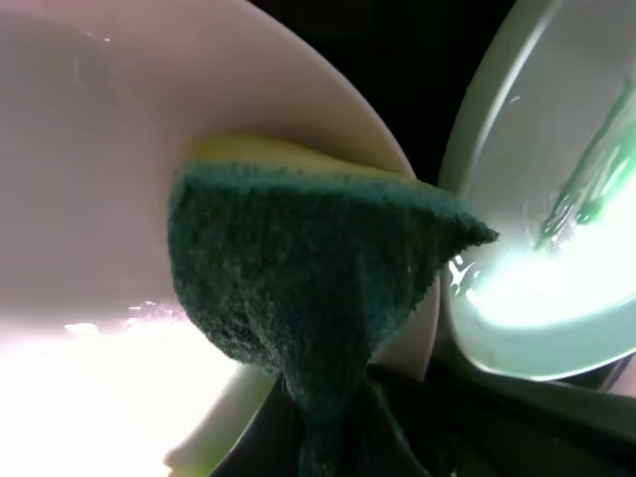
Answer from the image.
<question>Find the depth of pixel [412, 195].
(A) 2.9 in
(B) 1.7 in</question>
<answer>A</answer>
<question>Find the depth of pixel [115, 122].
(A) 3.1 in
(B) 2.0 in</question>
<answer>A</answer>
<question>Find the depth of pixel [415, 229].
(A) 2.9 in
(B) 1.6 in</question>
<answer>A</answer>
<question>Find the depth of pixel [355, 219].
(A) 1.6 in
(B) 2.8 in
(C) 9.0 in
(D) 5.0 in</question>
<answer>B</answer>
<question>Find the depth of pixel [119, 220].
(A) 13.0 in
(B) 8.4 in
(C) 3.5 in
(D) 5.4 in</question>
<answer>C</answer>
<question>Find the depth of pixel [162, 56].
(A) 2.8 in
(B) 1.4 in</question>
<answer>A</answer>
